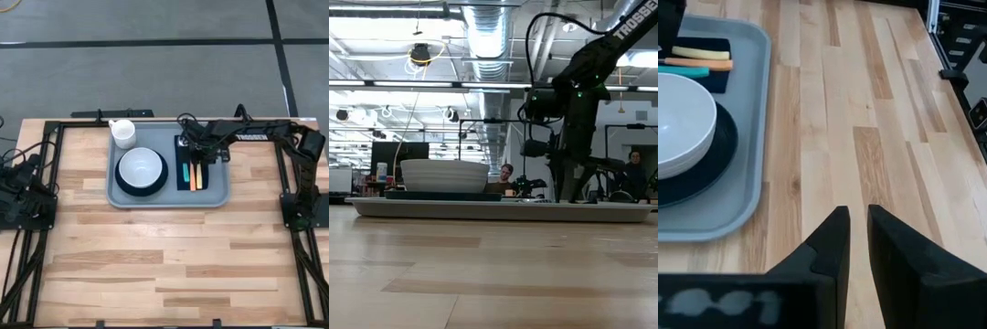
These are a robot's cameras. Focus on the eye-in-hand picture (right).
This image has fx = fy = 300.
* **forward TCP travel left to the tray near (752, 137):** 13.3 in
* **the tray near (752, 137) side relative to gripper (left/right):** left
